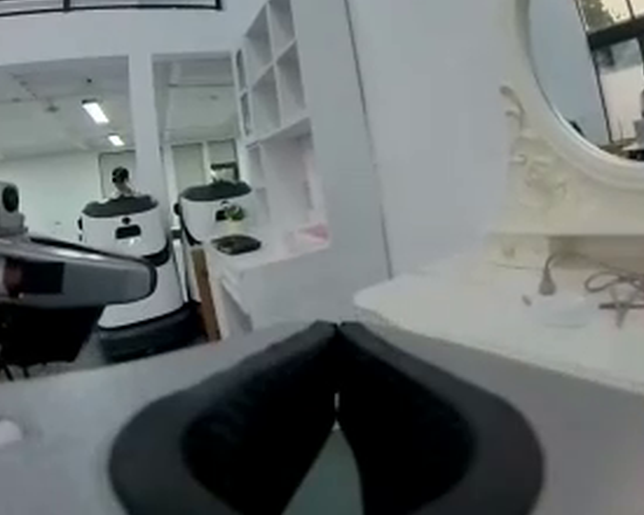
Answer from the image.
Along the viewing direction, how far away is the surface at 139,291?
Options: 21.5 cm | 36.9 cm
21.5 cm
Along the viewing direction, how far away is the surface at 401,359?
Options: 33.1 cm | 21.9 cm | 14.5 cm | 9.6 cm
9.6 cm
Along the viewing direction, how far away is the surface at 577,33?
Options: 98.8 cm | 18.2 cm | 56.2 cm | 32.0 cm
56.2 cm
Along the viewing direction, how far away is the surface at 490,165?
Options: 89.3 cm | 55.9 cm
89.3 cm
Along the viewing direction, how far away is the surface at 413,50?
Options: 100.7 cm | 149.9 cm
100.7 cm
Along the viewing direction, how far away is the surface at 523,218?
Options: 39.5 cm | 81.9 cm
81.9 cm
